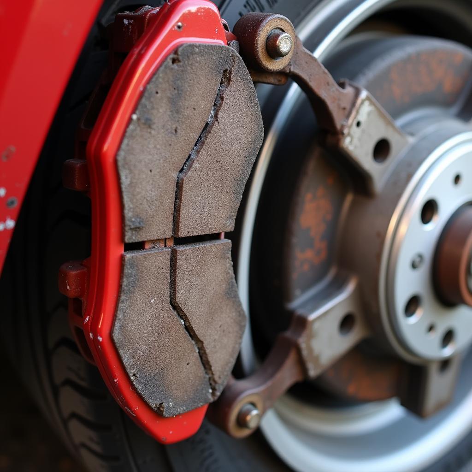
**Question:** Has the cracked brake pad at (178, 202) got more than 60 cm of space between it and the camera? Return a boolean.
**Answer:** false

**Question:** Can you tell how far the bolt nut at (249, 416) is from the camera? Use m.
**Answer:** 0.43 m.

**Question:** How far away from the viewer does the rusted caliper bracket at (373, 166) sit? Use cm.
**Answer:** Roughly 46 cm.

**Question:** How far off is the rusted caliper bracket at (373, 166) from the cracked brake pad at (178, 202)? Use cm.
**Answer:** That's roughly 14 cm.

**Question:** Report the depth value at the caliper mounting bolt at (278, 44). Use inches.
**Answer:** It's about 15 in away.

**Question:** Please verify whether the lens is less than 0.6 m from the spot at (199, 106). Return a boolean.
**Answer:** true

